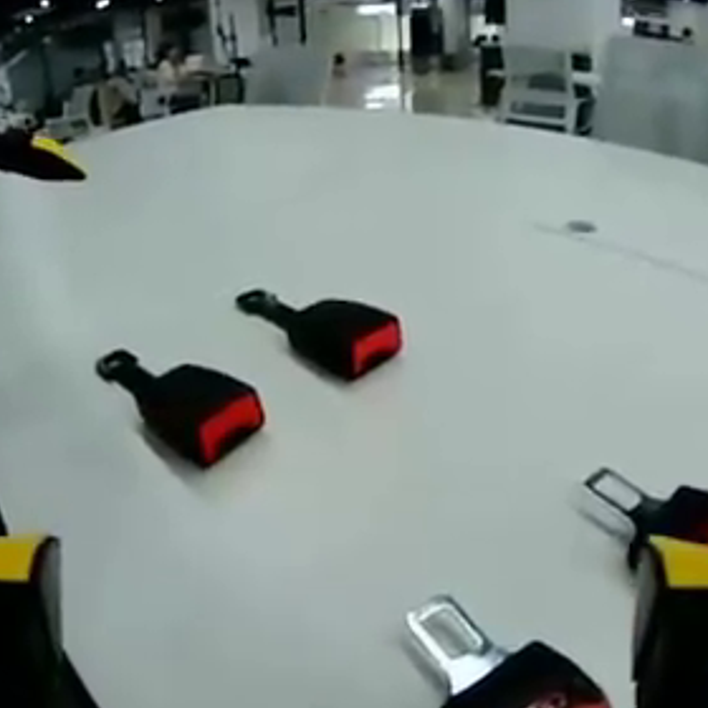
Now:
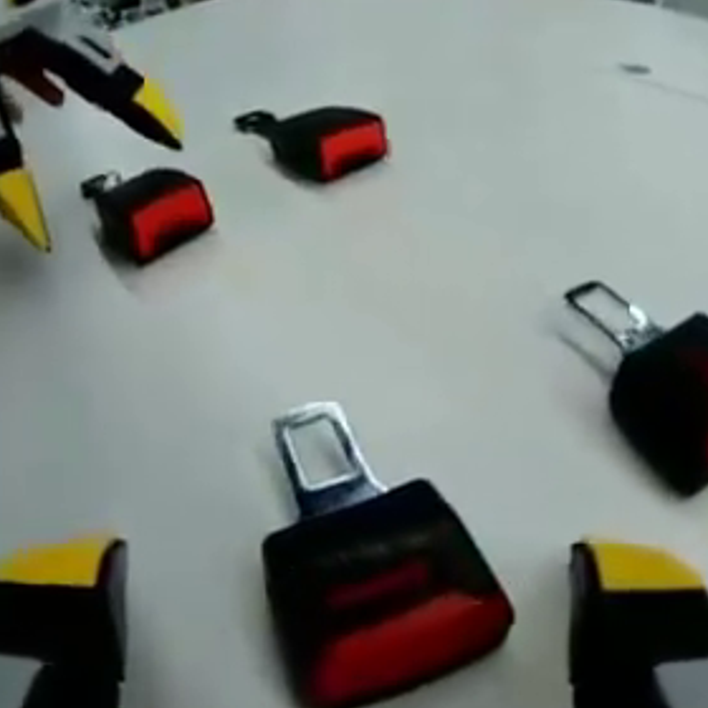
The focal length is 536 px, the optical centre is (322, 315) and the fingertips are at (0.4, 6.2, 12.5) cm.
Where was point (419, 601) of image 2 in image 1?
out of view
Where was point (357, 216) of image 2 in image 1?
[386, 414]
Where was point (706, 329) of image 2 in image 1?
[690, 498]
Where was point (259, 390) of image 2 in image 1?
[365, 587]
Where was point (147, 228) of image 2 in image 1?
[212, 438]
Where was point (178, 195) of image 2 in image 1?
[235, 406]
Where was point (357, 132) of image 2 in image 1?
[380, 334]
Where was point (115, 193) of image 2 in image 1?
[156, 389]
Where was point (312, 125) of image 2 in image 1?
[330, 319]
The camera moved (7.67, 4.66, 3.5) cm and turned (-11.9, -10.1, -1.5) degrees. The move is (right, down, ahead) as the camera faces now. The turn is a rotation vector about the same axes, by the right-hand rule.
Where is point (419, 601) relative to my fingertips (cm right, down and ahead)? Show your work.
Match in image 1: out of view, so can't triangulate
Depth by eye ≈ 9.9 cm
Right of the camera ≈ 2.0 cm
Down from the camera ≈ 6.0 cm
Offset = (right, down, depth) − fingertips = (2.0, 6.0, 9.9) − (0.4, 6.2, 12.5) = (1.6, -0.2, -2.6) cm
Between the fingers? maybe
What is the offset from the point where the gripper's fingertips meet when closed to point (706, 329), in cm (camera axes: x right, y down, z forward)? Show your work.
Match in image 1: (690, 498)
Lens distortion: too large to triangulate
Depth by eye ≈ 13.5 cm
Right of the camera ≈ 11.9 cm
Down from the camera ≈ 0.5 cm
Offset = (right, down, depth) − fingertips = (11.9, 0.5, 13.5) − (0.4, 6.2, 12.5) = (11.5, -5.7, 1.0) cm
Between the fingers? no
